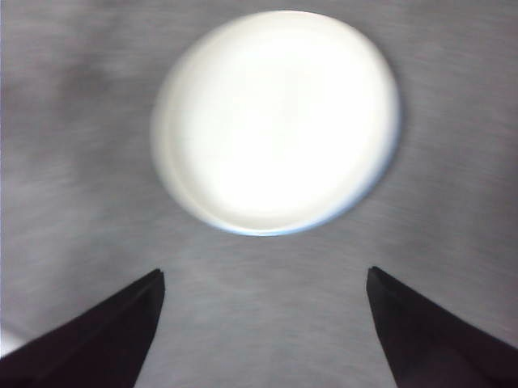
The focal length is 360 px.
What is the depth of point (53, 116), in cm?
42.1
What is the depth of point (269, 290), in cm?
30.8
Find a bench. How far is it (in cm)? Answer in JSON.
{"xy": [73, 121], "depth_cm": 41.1}
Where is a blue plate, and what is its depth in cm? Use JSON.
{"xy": [243, 231], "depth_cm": 30.9}
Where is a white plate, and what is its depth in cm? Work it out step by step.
Pixel: (275, 121)
Edges: (151, 123), (400, 123)
Span in pixels = 400 − 151 = 249 px
Real span ≈ 24.4 cm
Distance from the camera = focal length × real span ÷ span in pixels = 360 × 24.4 ÷ 249 = 35.3 cm
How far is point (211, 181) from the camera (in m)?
0.342
